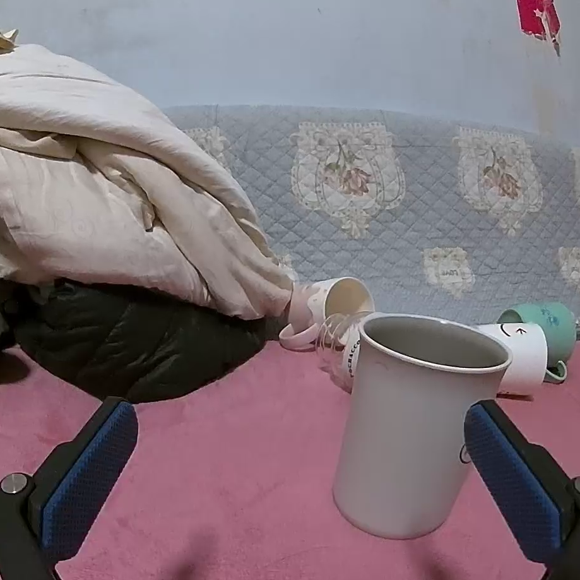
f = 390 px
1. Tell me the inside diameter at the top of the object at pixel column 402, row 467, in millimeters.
67 millimeters
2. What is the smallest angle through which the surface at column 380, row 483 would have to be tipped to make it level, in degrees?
89 deg
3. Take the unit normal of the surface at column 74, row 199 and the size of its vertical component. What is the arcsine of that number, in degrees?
46 deg
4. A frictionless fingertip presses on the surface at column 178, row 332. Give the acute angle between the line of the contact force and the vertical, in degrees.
55 deg
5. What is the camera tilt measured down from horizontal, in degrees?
12 deg
